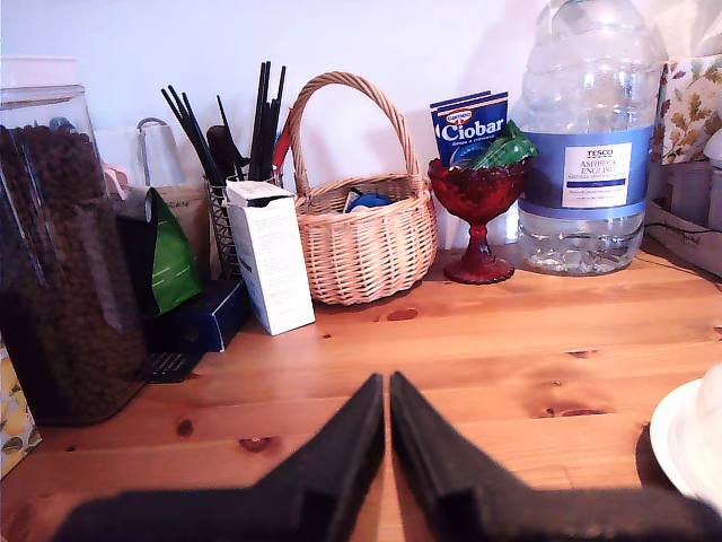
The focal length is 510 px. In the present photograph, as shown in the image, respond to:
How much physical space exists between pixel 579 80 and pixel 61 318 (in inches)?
20.75

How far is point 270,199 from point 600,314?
0.33 metres

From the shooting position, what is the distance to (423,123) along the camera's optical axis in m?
0.70

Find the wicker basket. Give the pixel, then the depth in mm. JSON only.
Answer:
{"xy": [363, 238], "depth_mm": 522}

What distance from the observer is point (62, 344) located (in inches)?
14.88

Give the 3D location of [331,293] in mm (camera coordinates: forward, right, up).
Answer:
(542, -45, -13)

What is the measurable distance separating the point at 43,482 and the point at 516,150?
489 mm

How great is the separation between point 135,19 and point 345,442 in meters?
0.73

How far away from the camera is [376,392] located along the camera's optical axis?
0.12 m

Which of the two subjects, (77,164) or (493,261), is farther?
(493,261)

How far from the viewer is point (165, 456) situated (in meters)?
0.36

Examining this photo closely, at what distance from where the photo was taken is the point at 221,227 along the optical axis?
0.56 meters

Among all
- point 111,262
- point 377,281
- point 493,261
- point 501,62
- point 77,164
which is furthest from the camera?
point 501,62

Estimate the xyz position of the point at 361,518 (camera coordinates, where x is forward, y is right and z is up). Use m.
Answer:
(0.093, -0.002, -0.043)

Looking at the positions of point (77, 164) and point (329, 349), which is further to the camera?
point (329, 349)

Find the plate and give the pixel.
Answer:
(679, 442)

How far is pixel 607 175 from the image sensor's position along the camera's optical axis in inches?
21.67

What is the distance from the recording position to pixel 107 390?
0.41m

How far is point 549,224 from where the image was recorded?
0.59 m
